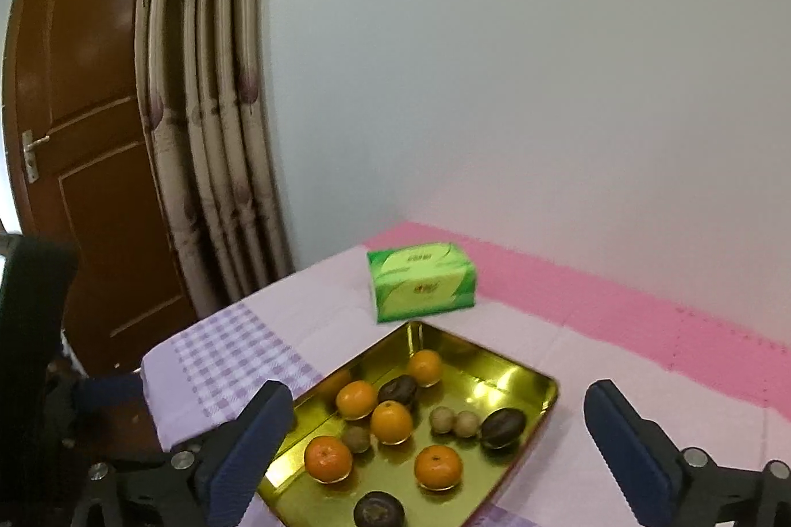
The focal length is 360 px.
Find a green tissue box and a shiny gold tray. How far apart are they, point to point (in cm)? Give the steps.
Green tissue box: pixel (423, 281), depth ≈ 43.9 cm
Shiny gold tray: pixel (533, 397), depth ≈ 31.5 cm
Gap in the image plane ≈ 15.5 cm
Depth gap = 43.9 − 31.5 = 12.4 cm
Total distance = √(gap in the image plane² + depth gap²) = √(15.5² + 12.4²) = 19.8 cm
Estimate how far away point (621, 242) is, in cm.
48.0
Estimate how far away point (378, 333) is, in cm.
43.4
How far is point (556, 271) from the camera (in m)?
0.554
